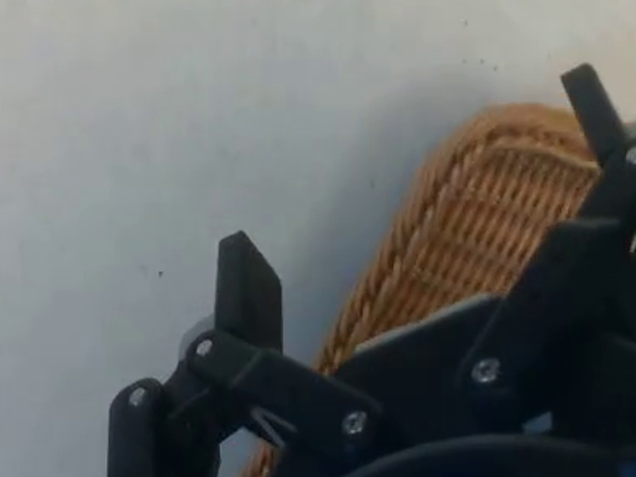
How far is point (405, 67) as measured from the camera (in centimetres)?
41.2

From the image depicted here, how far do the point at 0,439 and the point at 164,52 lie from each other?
234mm

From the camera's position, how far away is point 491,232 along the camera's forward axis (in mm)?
435

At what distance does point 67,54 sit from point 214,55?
61 millimetres

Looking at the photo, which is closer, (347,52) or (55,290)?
(347,52)

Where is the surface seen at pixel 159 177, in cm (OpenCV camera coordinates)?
(-7.0, -2.7, 43.8)

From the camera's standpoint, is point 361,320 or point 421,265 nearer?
point 361,320

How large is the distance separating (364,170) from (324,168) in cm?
1.8

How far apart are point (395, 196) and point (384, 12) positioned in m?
0.08

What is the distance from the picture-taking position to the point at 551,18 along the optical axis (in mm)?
401

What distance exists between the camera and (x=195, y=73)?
0.41 metres

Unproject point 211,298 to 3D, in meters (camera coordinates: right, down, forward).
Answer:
(-0.051, 0.029, 0.469)

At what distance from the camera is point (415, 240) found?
378 mm

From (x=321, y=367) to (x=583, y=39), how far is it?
0.552 ft

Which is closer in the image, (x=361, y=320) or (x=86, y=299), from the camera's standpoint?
(x=361, y=320)

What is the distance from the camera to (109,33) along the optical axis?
0.41 metres

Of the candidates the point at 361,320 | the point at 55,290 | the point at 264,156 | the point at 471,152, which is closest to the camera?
the point at 471,152

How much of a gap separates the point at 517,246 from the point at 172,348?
173 millimetres

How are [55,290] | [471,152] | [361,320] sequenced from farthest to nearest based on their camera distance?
[55,290] > [361,320] > [471,152]

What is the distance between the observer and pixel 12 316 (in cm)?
47.6

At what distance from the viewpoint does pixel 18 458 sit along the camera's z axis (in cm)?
52.0

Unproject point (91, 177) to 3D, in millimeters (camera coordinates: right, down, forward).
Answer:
(-101, -27, 439)

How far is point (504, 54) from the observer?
0.41 metres
